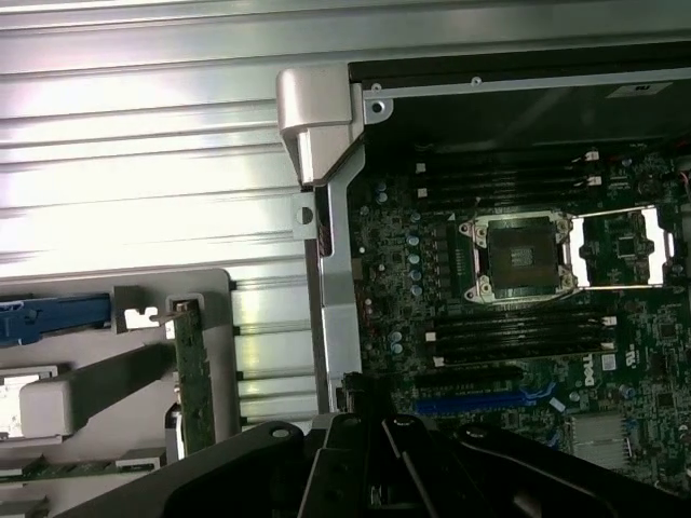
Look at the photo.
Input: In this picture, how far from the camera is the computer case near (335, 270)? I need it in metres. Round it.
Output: 0.22
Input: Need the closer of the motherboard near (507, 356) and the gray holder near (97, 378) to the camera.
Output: gray holder
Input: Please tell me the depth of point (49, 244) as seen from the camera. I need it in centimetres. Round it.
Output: 37
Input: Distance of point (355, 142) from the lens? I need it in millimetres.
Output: 214
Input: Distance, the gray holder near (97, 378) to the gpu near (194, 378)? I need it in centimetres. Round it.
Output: 7
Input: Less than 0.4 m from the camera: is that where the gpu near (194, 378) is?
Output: Yes
